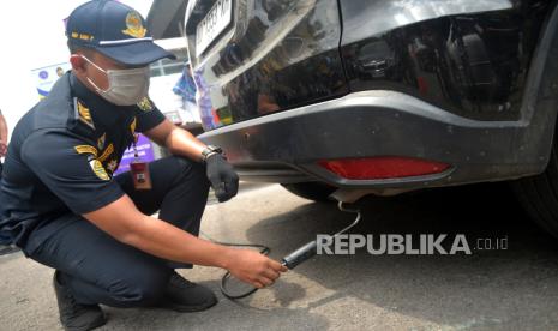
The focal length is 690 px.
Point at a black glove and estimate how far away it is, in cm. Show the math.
Location: (222, 178)
Edge pixels: (213, 155), (229, 199)
Span in the image = √((229 - 213)² + (199 - 155)²) = 47 px
Physical span ≈ 11.2 cm
Distance from the camera = focal length · physical span / span in the image = 690 · 11.2 / 47 = 164.4 cm
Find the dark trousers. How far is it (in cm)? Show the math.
Location: (121, 260)
Edge pixels: (71, 290), (204, 173)
Span in the image = √((204 - 71)² + (290 - 173)²) = 177 px
Physical span ≈ 40.2 cm
Distance from the camera = focal length · physical span / span in the image = 690 · 40.2 / 177 = 156.7 cm
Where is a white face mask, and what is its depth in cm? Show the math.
Location: (124, 84)
Edge pixels: (88, 79), (148, 89)
Span in the image = √((148 - 88)² + (89 - 79)²) = 61 px
Physical span ≈ 13.5 cm
Distance from the camera = focal length · physical span / span in the image = 690 · 13.5 / 61 = 152.7 cm
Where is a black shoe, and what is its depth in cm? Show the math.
Location: (187, 295)
Edge pixels: (165, 292), (216, 302)
Span in the image = √((216 - 165)² + (302 - 292)²) = 52 px
Physical span ≈ 12.6 cm
Distance from the camera = focal length · physical span / span in the image = 690 · 12.6 / 52 = 167.2 cm
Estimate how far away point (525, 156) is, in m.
1.325
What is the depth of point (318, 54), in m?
1.394
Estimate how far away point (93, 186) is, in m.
1.418
